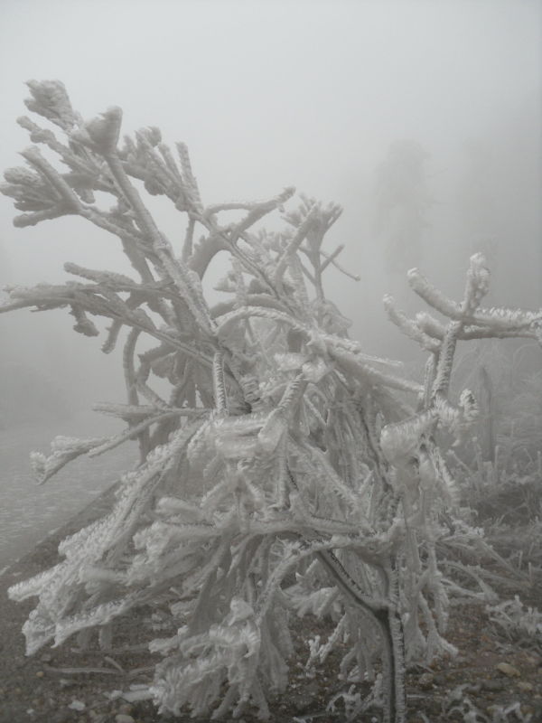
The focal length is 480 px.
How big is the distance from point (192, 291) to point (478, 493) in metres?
2.73

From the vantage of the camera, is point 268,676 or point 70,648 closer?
point 268,676

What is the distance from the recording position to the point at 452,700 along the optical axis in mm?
1117

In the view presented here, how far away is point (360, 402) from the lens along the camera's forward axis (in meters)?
1.07

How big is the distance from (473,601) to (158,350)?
1433mm

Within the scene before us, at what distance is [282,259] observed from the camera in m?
1.11

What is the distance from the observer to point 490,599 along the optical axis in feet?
4.92

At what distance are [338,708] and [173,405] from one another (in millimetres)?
859

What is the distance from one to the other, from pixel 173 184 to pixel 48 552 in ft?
7.53

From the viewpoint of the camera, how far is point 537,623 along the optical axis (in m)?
1.61

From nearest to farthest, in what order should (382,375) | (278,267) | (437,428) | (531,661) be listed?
(437,428) → (382,375) → (278,267) → (531,661)

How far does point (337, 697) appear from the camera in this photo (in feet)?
3.72

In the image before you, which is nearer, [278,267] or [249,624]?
[249,624]

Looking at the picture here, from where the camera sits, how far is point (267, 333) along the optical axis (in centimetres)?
295

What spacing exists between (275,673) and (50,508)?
3.96 m

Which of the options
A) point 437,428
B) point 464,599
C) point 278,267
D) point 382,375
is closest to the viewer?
point 437,428

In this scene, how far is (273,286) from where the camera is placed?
45.9 inches

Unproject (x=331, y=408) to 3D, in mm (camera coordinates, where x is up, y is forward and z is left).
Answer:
(-125, 1256, -158)

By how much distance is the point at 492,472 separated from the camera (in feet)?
10.3

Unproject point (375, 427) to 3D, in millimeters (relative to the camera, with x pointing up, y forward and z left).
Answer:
(-150, 1081, -236)

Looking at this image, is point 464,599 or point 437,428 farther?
point 464,599

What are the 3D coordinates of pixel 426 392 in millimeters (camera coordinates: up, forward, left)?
(-52, 797, -260)

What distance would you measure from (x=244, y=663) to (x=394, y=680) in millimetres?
318
